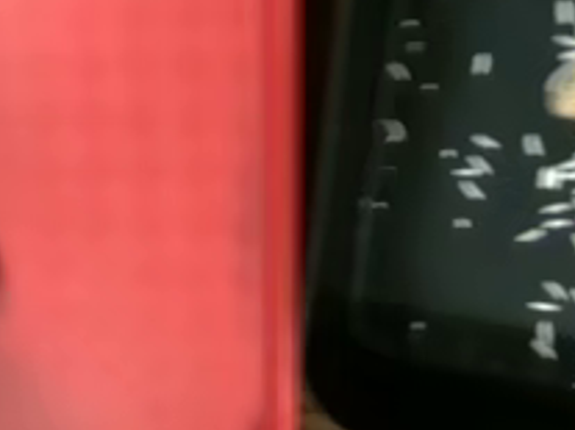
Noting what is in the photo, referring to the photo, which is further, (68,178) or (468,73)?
(68,178)

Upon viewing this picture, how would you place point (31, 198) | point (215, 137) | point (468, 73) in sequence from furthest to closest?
point (31, 198) > point (215, 137) > point (468, 73)

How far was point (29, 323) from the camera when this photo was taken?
32.1 cm

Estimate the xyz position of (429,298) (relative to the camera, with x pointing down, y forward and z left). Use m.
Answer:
(0.026, 0.287, -0.043)

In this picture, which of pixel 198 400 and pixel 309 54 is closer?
pixel 309 54

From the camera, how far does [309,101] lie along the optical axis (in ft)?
0.910

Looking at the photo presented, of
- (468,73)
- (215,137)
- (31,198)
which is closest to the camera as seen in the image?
(468,73)

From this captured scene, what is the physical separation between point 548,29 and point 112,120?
0.136 m

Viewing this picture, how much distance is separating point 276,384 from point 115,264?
0.222 feet

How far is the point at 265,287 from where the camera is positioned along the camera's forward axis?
293mm

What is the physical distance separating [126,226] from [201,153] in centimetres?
3.8

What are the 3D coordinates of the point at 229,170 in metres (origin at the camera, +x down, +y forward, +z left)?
(-0.014, 0.288, 0.019)

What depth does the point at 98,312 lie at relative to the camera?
31.4 cm

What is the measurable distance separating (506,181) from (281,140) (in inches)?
2.64

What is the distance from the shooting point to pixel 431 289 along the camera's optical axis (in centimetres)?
28.6

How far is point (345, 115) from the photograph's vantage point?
0.839ft

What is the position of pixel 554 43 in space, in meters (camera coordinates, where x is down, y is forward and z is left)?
(-0.048, 0.256, -0.074)

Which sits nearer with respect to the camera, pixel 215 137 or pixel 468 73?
pixel 468 73

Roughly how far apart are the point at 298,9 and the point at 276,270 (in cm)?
8.0

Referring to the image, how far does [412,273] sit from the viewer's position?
0.936 feet

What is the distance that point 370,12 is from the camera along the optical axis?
0.250 m

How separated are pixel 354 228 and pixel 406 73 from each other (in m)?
0.050

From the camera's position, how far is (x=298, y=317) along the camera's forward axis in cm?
28.3
